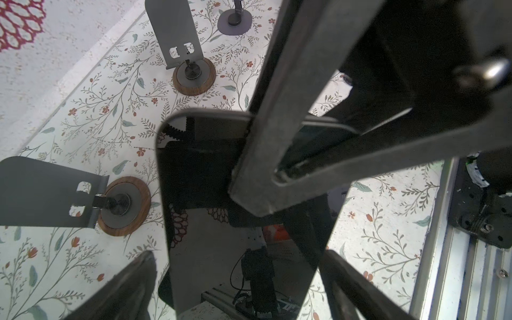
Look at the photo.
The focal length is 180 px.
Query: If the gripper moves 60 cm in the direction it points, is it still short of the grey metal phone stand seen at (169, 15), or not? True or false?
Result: false
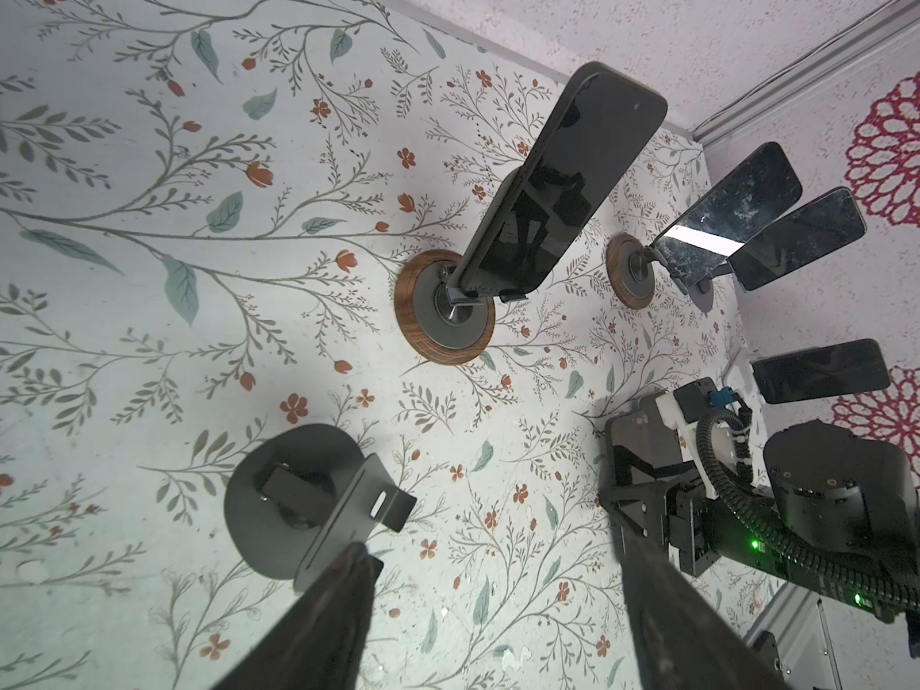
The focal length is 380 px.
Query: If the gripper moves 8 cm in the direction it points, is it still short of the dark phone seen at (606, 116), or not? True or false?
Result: true
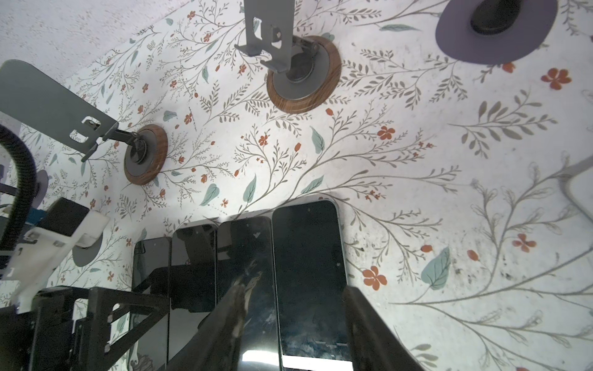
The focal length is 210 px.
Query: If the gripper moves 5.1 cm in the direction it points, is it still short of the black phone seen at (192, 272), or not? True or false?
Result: true
